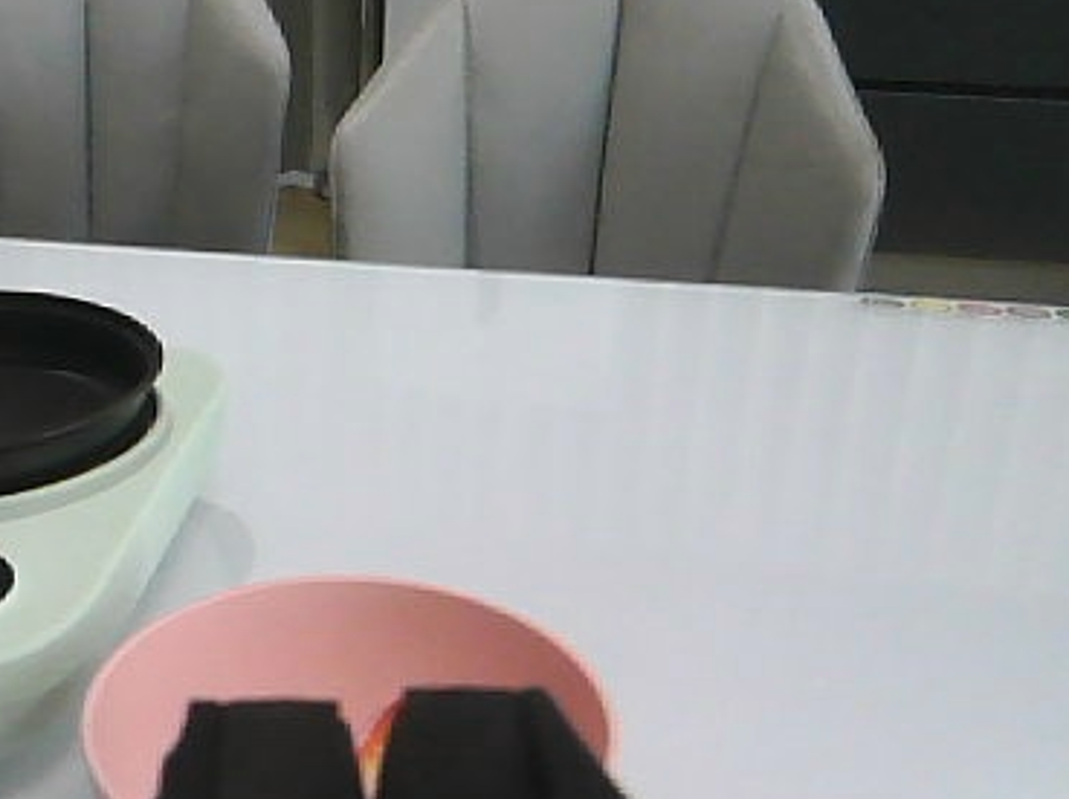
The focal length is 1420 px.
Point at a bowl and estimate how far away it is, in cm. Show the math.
Pixel: (354, 641)
Edges: (83, 724), (573, 650)
Size in pixels = sqrt((573 - 83)^2 + (724 - 650)^2) = 496 px
True size ≈ 13.5 cm
Depth = focal length * true size / size in pixels = 1420 * 13.5 / 496 = 38.6 cm
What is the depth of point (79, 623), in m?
0.397
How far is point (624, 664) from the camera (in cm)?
49.0
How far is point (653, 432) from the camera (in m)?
0.676
